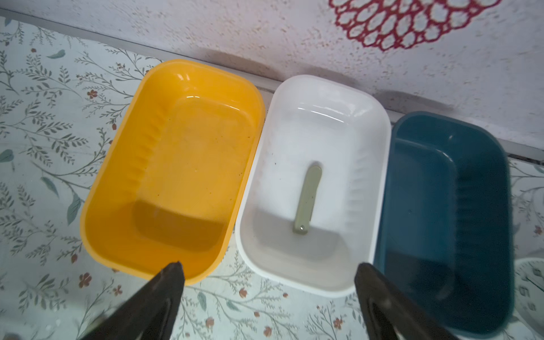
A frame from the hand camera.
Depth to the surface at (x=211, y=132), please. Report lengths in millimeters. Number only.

304

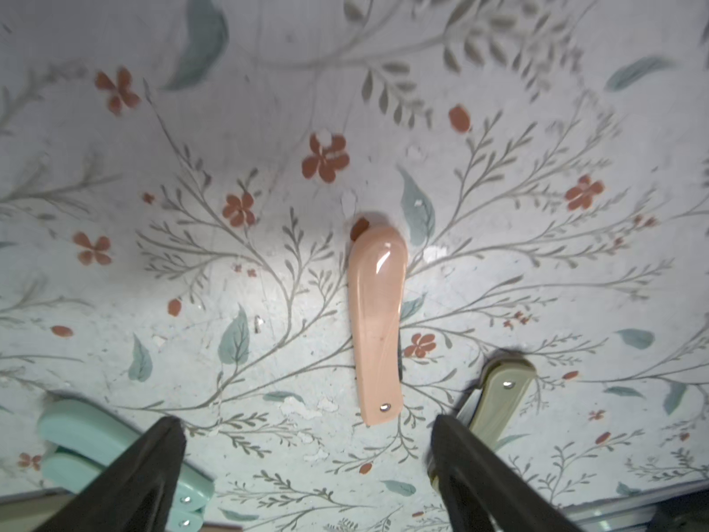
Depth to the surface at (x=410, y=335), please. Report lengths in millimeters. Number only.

154

